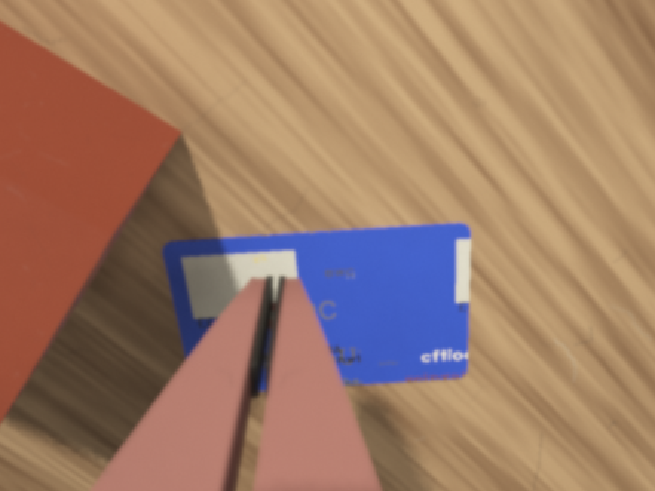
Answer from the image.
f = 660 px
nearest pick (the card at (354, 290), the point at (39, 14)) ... the point at (39, 14)
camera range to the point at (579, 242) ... 7.2 inches
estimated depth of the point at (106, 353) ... 8.0 inches
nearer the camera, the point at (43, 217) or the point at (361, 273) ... the point at (43, 217)
